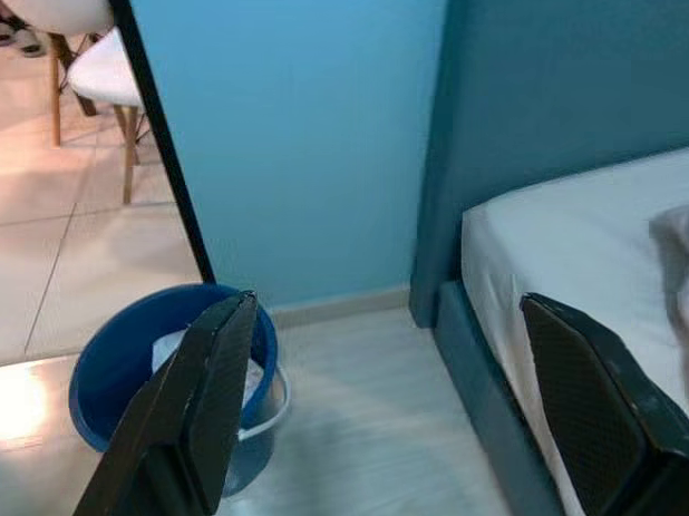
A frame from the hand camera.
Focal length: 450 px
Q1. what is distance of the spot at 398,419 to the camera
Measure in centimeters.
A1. 88.8 centimeters.

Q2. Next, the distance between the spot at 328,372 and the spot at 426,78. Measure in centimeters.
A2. My estimate is 60.5 centimeters.

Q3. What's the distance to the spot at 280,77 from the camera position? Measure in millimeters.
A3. The spot at 280,77 sits about 638 millimeters away.

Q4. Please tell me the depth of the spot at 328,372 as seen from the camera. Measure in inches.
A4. Approximately 37.6 inches.

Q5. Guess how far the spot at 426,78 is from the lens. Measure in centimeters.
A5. About 67.7 centimeters.

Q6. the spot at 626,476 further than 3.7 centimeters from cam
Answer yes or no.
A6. Yes.

